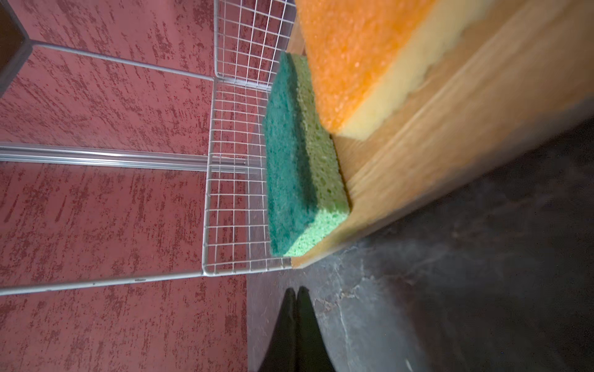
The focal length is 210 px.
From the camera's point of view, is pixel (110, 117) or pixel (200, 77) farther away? Pixel (110, 117)
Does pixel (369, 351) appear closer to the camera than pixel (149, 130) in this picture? Yes
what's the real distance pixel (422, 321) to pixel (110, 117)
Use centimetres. Roughly 60.9 centimeters
